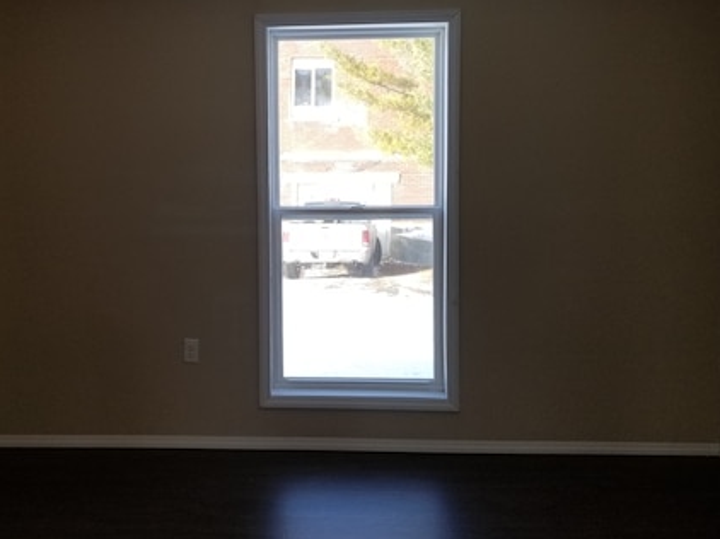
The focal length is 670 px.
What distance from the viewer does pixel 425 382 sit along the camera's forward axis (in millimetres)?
3660

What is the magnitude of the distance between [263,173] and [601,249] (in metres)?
1.75

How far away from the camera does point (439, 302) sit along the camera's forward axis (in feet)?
11.7

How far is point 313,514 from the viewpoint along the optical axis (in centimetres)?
295

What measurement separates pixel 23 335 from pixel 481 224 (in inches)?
97.2

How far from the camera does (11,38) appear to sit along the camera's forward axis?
326 centimetres

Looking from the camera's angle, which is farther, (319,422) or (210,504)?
(319,422)

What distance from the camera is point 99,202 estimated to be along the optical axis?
3.39 metres

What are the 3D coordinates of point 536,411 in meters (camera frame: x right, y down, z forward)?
(0.90, 0.72, 3.59)

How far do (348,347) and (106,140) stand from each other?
168cm

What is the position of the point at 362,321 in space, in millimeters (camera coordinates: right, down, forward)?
(8, 274, 3649)

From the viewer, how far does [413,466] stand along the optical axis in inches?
135

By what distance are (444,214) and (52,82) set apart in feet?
7.02

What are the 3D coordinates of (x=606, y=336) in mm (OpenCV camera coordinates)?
(1241, 332, 3540)

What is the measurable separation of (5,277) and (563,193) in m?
2.92

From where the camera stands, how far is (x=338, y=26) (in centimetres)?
333

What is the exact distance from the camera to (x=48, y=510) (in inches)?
115

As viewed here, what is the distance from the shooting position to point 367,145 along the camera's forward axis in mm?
3508

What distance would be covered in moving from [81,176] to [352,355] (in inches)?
67.7

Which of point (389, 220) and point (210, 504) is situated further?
point (389, 220)
